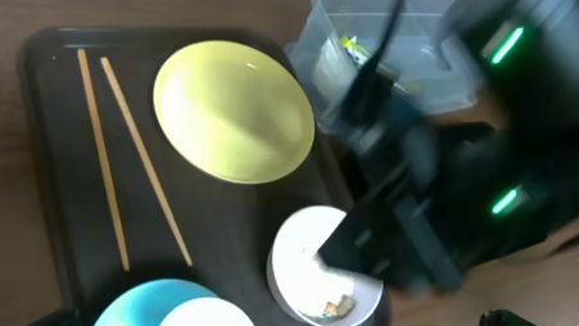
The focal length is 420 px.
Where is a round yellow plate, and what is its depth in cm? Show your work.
Pixel: (233, 108)
Edge pixels: (158, 74), (308, 149)
Size in pixels = sqrt((308 - 158)^2 + (149 - 74)^2) = 168 px
Actual size: about 18.5 cm
Depth = focal length * actual size / size in pixels = 420 * 18.5 / 168 = 46.2 cm
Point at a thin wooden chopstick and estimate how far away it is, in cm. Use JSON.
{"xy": [81, 51], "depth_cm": 43.4}
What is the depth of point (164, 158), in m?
0.42
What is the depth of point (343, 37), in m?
0.56
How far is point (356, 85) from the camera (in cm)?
25.1
